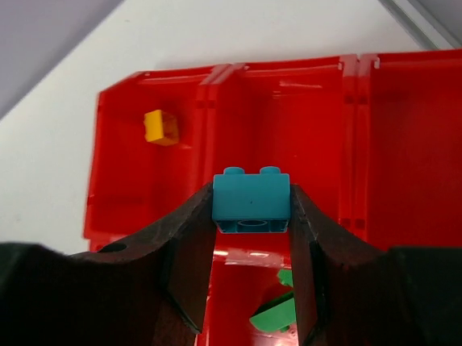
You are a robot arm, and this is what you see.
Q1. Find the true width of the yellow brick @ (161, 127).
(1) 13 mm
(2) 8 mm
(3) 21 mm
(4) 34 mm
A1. 4

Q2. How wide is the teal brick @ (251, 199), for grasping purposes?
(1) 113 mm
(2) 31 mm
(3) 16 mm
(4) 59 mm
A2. 2

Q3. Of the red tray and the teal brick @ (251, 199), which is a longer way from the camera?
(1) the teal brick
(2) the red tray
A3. 2

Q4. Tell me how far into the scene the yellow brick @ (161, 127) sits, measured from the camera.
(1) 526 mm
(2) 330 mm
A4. 2

